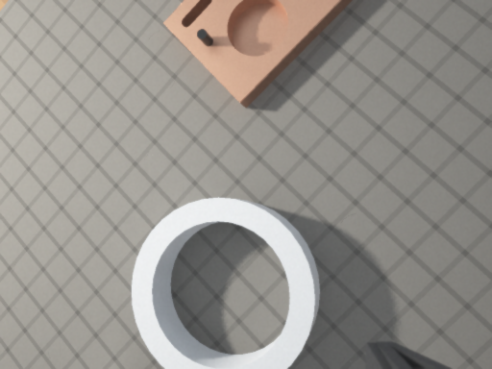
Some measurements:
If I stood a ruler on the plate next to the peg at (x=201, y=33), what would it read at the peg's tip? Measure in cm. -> 1 centimeter
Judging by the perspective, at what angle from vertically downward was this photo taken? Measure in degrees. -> 16°
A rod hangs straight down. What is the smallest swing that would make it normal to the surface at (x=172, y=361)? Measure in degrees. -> 0°
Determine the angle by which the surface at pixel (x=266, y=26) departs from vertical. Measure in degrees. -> 90°
